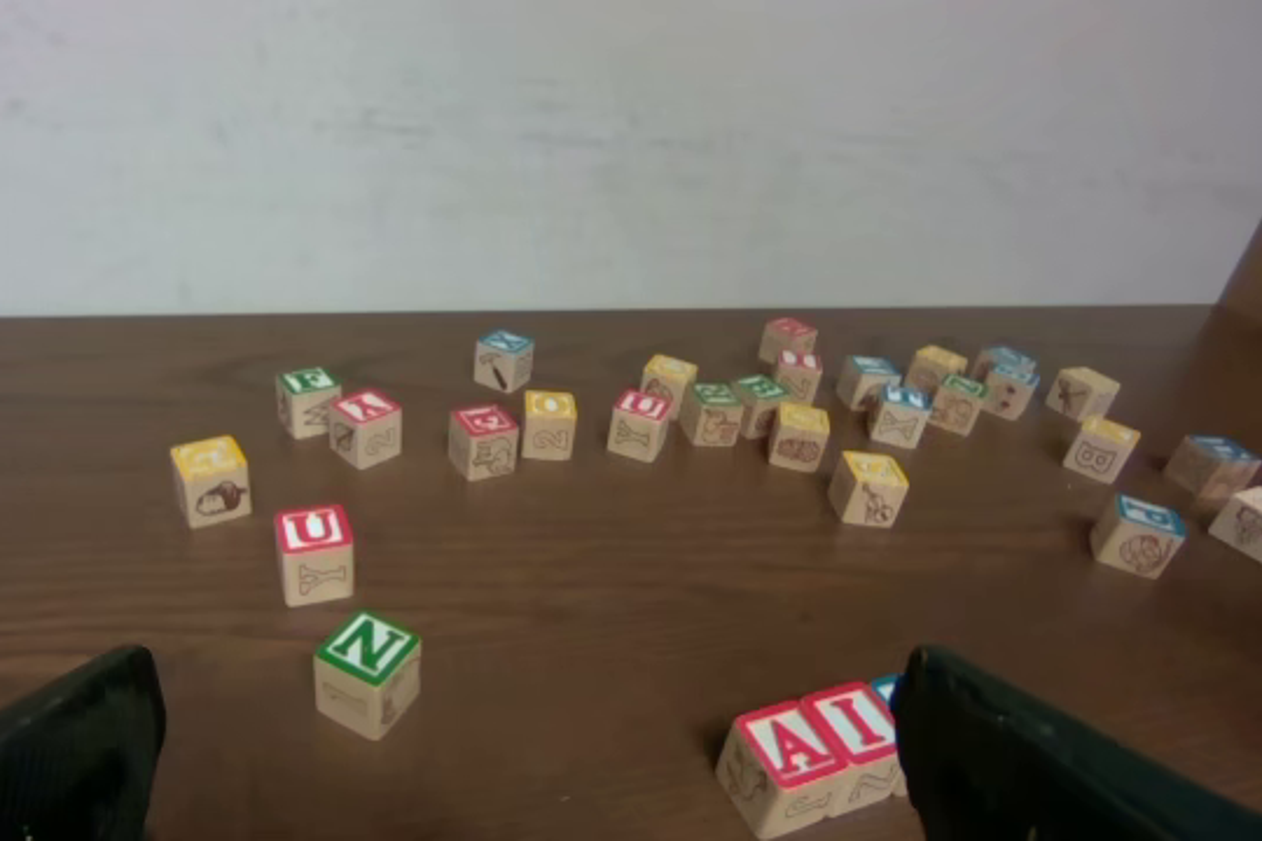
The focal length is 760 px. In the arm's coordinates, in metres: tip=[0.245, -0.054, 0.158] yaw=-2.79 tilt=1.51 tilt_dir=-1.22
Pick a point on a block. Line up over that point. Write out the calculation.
Block: at (368, 657)
Spot straight below the gripper: below the picture
Error right in the picture ~ -0.040 m
Error up in the picture ~ 0.128 m
Picture right, in the arm's axes = (cos(yaw), sin(yaw)) = (cos(-2.79), sin(-2.79)) = (-0.939, -0.344)
Picture up, in the arm's axes = (-sin(yaw), cos(yaw)) = (0.344, -0.939)
Move = error right * picture right + error up * picture up = -0.040 * (-0.939, -0.344) + 0.128 * (0.344, -0.939) = (0.082, -0.106) m
Target = tip + move = (0.245, -0.054) + (0.082, -0.106) = (0.327, -0.160) m
Length of the move = sqrt(0.082**2 + (-0.106)**2) = 0.134 m
Already lined up (within 0.02 m)? 0.134 >= 0.02, so no
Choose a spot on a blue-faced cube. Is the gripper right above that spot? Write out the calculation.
Blue-faced cube: at (503, 351)
Spot straight below the gripper: below the picture
Error right in the picture ~ 0.000 m
Error up in the picture ~ 0.397 m
Picture right, in the arm's axes = (cos(yaw), sin(yaw)) = (cos(-2.79), sin(-2.79)) = (-0.939, -0.344)
Picture up, in the arm's axes = (-sin(yaw), cos(yaw)) = (0.344, -0.939)
Move = error right * picture right + error up * picture up = 0.000 * (-0.939, -0.344) + 0.397 * (0.344, -0.939) = (0.137, -0.373) m
Target = tip + move = (0.245, -0.054) + (0.137, -0.373) = (0.382, -0.427) m
Length of the move = sqrt(0.137**2 + (-0.373)**2) = 0.397 m
Lined up (within 0.02 m)? 0.397 >= 0.02, so no
